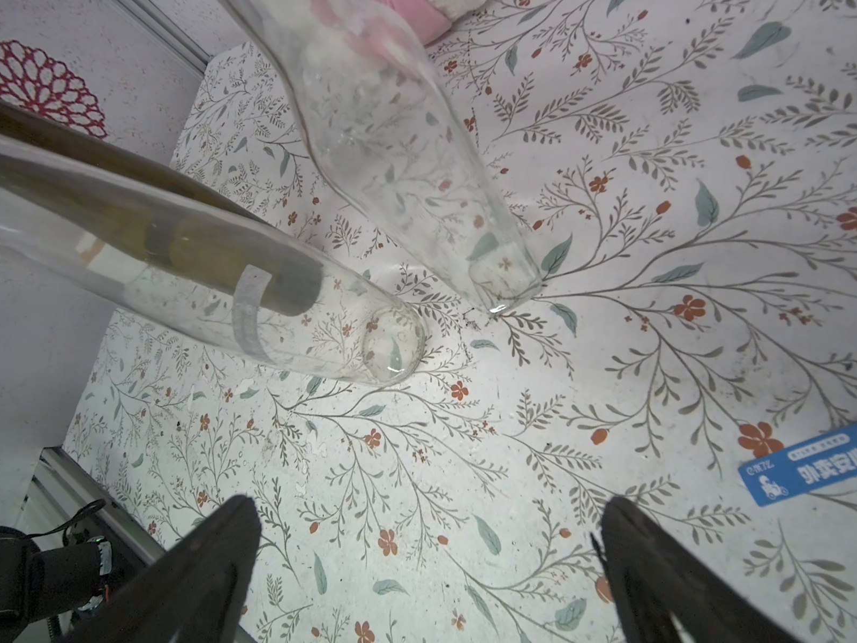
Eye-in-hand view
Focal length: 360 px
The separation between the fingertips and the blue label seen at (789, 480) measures 0.214 m.
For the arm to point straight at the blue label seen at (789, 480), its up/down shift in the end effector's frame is 0.070 m down.
